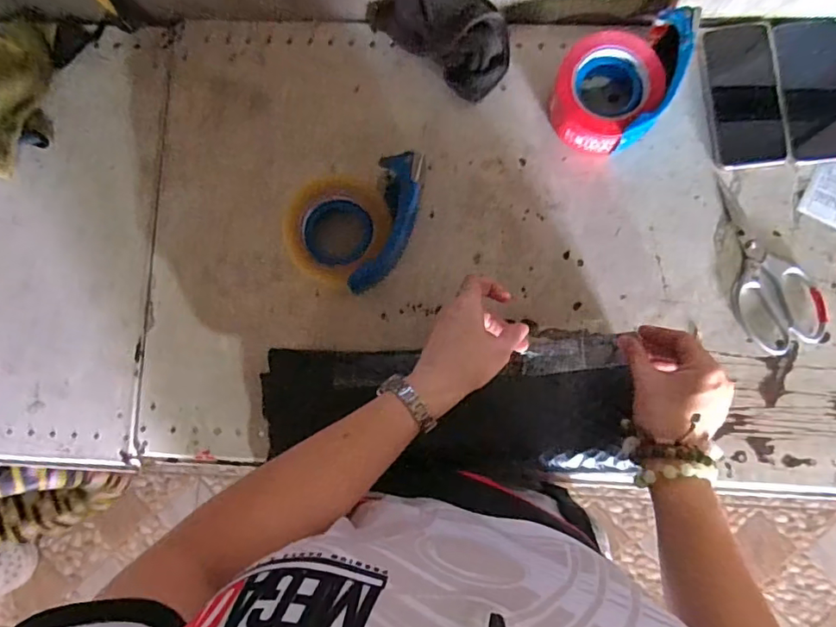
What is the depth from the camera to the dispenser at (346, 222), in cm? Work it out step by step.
Edge pixels: (379, 158), (379, 283)
Physical size across the line of sight ≈ 13.7 cm
Apparent size = 283 - 158 = 125 px
Focal length ≈ 520 px
Distance from the camera = focal length × physical size / apparent size = 520 × 13.7 / 125 = 57.0 cm
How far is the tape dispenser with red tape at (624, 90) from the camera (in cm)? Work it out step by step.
Edge pixels: (555, 80), (684, 79)
Physical size across the line of sight ≈ 14.2 cm
Apparent size = √((684 - 555)² + (80 - 79)²) = 129 px
Distance from the camera = focal length × physical size / apparent size = 520 × 14.2 / 129 = 57.2 cm
